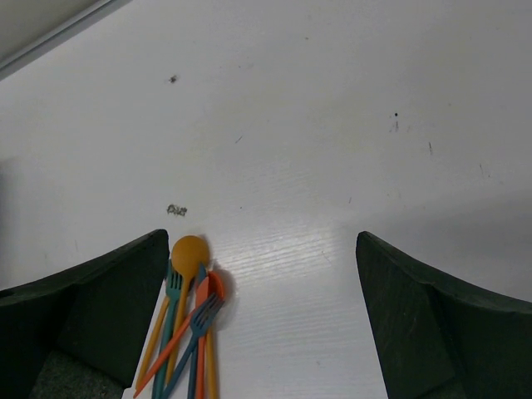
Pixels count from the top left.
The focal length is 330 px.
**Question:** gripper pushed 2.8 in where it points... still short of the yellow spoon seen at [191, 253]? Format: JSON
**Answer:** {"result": true}

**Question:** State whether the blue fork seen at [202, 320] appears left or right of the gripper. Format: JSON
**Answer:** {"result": "left"}

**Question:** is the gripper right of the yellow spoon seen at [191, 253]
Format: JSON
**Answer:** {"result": true}

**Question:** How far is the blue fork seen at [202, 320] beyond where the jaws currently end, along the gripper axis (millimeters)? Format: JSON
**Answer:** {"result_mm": 37}

